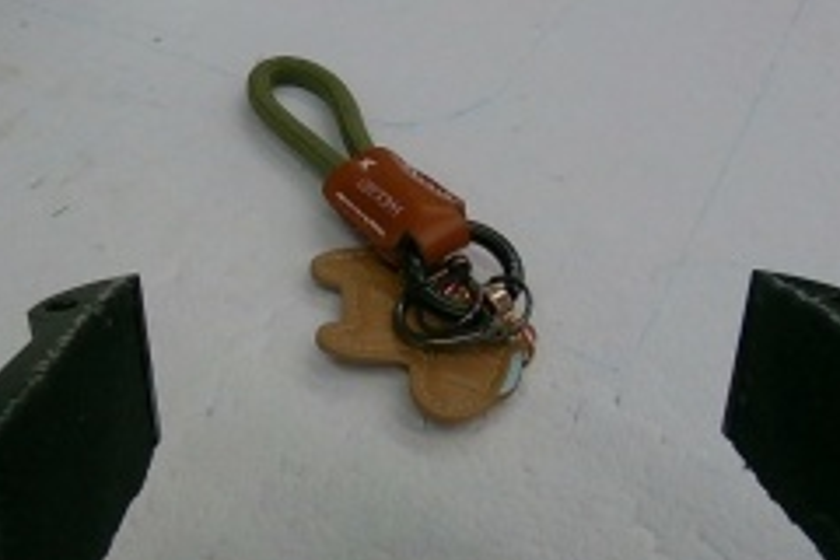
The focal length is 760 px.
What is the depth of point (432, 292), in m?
0.168
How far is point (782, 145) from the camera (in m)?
0.217
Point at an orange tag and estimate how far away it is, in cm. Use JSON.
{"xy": [400, 211], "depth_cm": 17.5}
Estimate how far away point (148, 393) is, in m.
0.110
